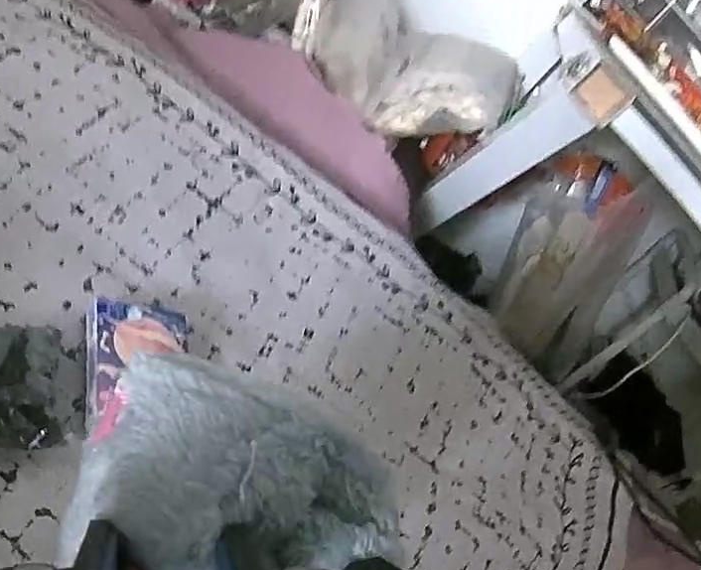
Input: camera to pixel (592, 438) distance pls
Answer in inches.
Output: ~23.8 inches.
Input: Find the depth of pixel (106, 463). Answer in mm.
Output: ~141 millimeters.
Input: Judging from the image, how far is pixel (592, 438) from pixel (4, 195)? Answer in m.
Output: ~0.495 meters.
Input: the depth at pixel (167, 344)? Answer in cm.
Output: ~35.2 centimeters.
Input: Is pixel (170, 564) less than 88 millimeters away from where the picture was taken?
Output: No.
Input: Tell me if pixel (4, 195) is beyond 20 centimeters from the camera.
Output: Yes.
